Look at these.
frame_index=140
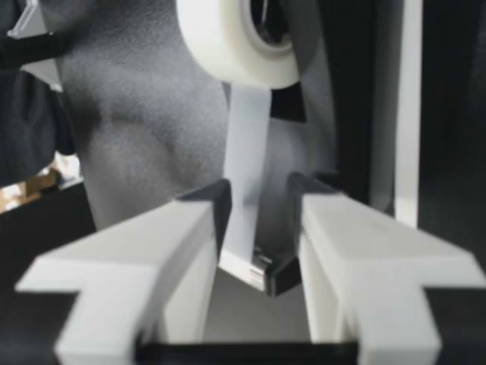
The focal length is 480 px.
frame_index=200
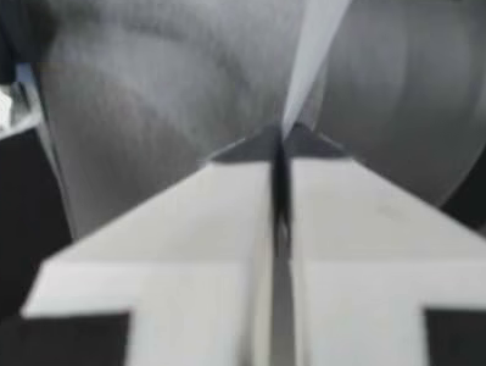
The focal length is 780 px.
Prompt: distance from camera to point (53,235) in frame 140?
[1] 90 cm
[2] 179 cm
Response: [2]

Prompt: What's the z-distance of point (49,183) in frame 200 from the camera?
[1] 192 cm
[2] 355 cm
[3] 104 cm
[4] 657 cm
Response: [1]

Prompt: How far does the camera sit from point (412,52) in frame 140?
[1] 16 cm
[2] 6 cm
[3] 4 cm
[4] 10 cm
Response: [1]

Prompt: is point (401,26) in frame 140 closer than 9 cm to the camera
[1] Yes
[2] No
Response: [2]

